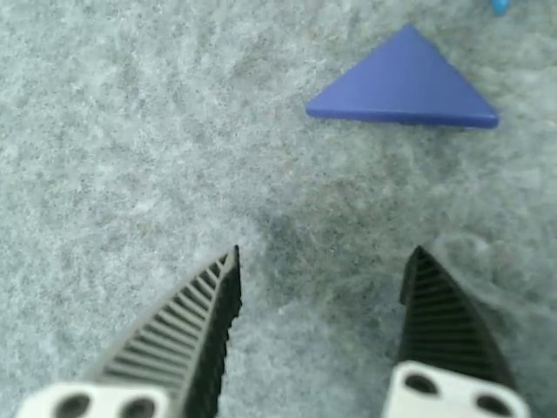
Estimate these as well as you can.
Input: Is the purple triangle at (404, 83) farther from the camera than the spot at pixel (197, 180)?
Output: No.
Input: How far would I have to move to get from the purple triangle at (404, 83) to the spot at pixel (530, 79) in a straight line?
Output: roughly 0.039 metres
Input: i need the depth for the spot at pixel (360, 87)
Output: Close to 0.134 metres.
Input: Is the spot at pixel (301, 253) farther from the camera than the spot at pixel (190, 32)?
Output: No.
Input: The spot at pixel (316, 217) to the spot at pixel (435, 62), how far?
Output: They're about 0.064 metres apart.
